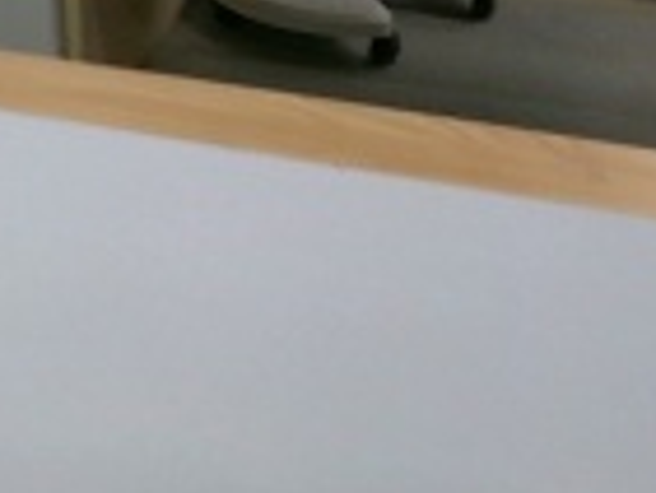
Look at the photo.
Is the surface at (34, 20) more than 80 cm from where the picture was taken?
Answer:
yes
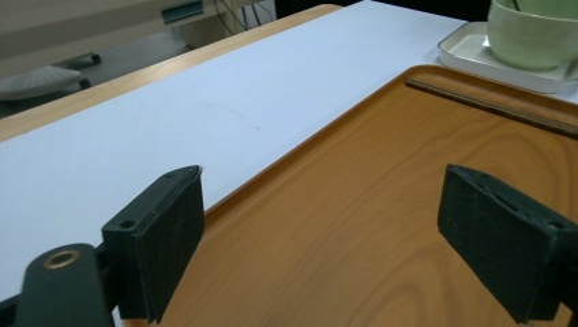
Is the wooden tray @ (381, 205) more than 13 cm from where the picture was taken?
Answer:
yes
